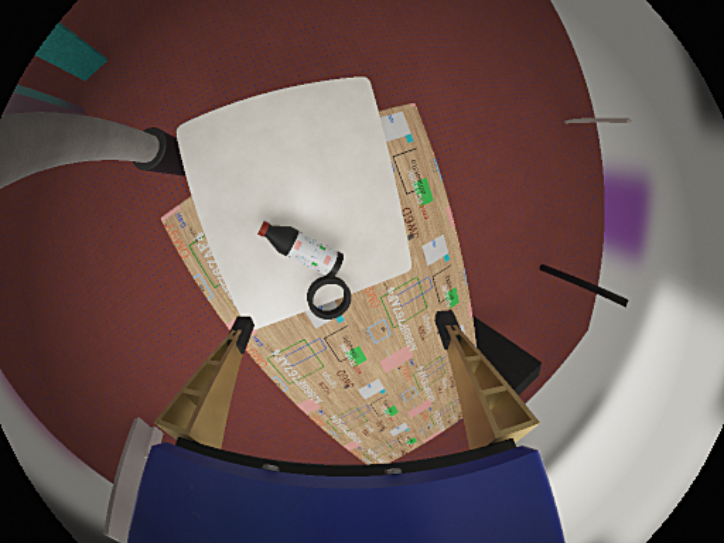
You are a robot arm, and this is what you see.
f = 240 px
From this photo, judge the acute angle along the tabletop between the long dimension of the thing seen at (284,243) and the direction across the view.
32°.

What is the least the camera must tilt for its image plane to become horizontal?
26°.

